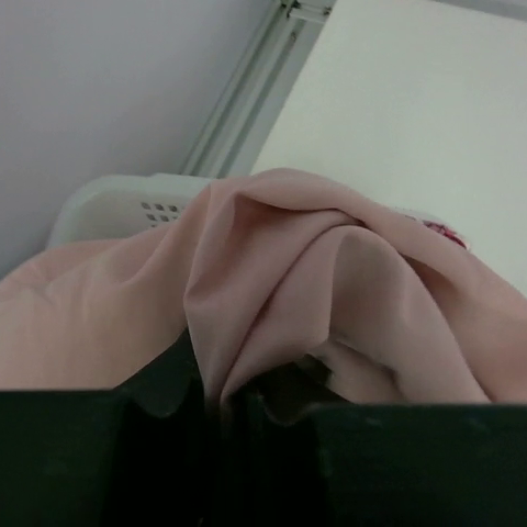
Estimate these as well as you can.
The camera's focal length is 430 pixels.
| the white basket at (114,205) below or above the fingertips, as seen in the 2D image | above |
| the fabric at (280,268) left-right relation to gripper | right |
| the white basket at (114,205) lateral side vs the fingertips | left |
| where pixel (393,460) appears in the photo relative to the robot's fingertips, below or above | below |
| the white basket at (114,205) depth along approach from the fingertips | 0.146 meters |
